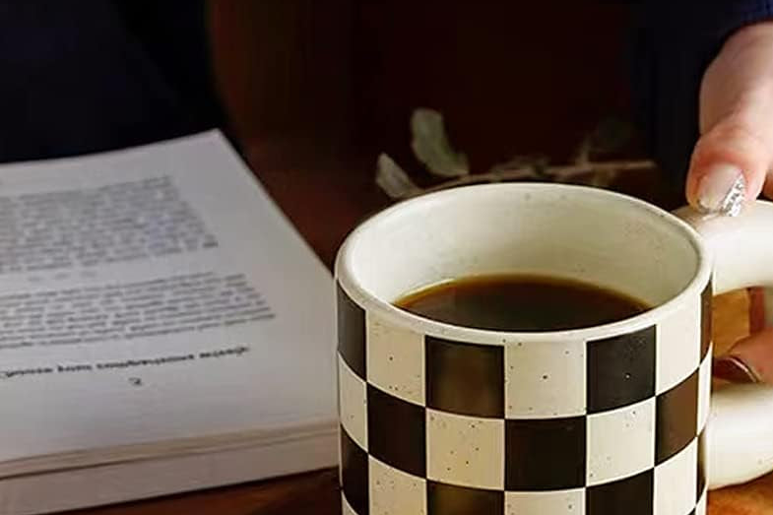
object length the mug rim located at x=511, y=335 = 0.082 metres.
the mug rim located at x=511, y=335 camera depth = 0.630 metres.
